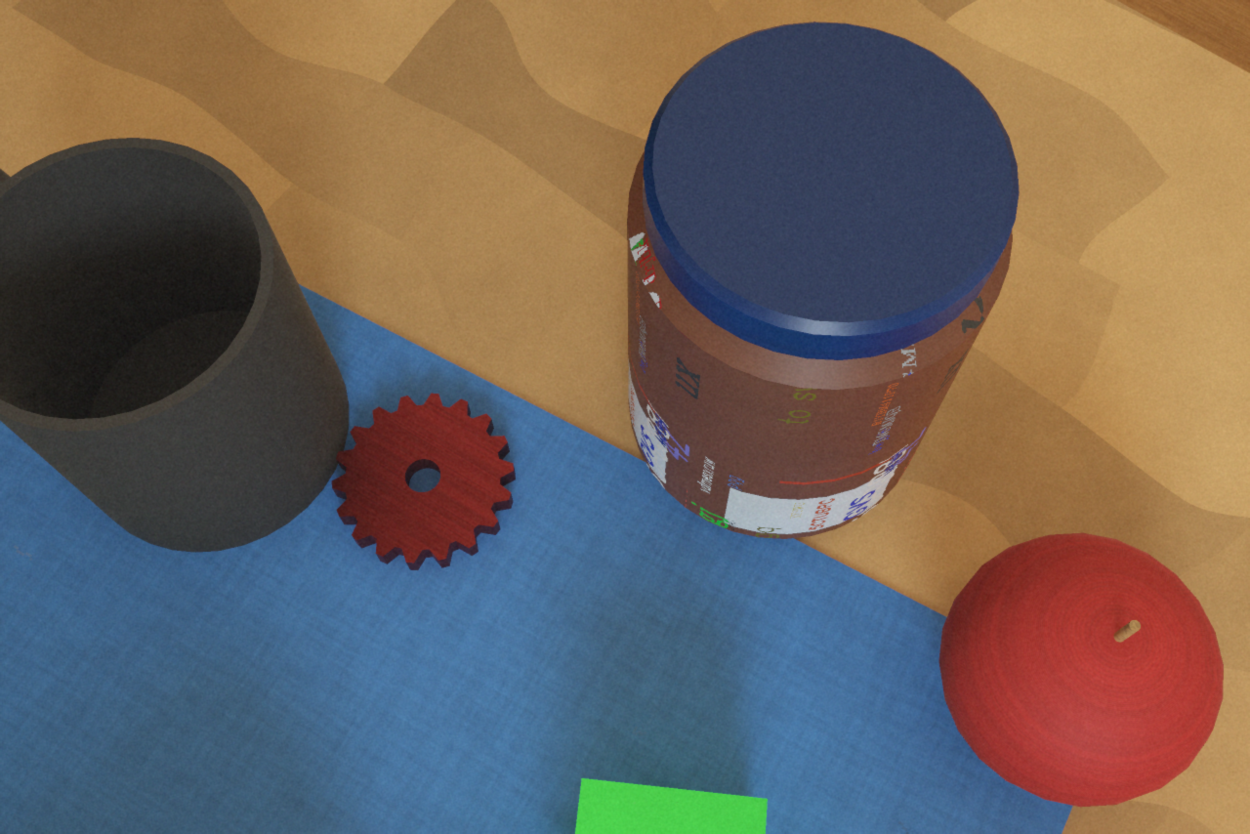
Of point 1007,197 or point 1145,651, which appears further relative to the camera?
point 1145,651

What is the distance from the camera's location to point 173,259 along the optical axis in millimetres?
367

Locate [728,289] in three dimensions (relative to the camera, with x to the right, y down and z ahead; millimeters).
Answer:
(21, -26, 259)

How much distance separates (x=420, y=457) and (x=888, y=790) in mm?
160

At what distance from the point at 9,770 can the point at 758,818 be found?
0.203m

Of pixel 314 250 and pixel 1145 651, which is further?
pixel 314 250

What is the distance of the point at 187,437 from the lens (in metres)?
0.304

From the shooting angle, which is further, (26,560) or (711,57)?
(26,560)

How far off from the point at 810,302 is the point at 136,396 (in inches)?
8.86

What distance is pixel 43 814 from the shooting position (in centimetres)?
34.0

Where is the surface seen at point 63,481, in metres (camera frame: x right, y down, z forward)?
(-0.166, 0.019, 0.378)

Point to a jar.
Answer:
(809,271)

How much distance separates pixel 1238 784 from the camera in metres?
0.342

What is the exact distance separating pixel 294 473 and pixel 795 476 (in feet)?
0.456

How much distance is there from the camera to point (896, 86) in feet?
0.915

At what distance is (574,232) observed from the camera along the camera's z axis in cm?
41.3

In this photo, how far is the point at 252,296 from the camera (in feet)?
1.262

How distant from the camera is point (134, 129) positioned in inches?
16.96
